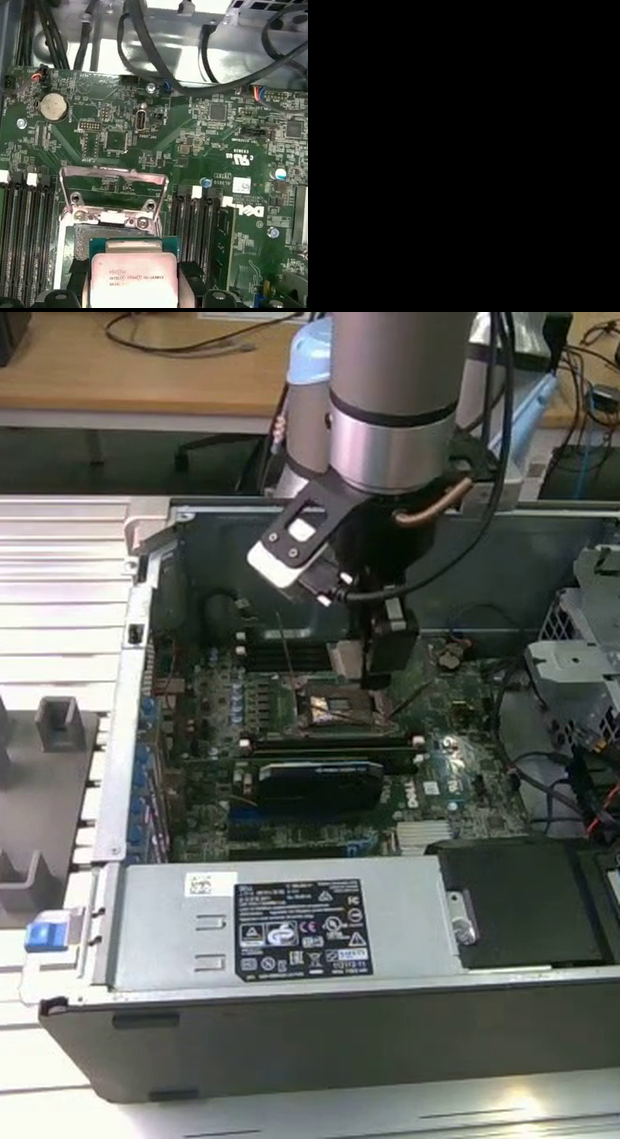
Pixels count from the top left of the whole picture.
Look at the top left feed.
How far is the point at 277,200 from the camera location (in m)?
0.237

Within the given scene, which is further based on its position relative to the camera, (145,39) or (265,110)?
(265,110)

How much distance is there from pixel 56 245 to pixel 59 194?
38 mm

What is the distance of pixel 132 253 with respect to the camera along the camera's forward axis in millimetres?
145

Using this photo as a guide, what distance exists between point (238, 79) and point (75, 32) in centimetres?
13.9

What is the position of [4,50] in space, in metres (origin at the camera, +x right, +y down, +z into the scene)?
(-0.113, -0.078, 0.216)

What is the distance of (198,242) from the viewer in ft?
0.745

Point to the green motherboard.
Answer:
(125, 134)

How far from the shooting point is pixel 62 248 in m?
0.218

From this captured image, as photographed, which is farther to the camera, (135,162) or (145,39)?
(135,162)

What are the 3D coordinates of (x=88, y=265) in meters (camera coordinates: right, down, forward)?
(-0.030, 0.052, 0.138)

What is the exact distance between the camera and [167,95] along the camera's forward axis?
0.762ft

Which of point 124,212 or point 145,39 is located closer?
point 145,39

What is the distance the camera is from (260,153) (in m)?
0.239

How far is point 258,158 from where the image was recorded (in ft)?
0.782

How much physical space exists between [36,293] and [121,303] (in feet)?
0.357

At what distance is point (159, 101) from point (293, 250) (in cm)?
15.0

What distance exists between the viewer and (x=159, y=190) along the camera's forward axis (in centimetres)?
22.9
